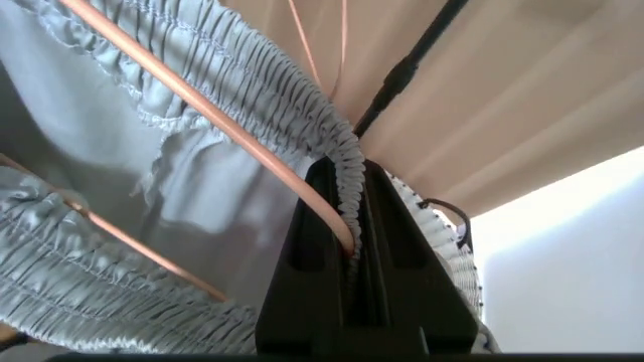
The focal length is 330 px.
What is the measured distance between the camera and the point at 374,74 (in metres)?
0.875
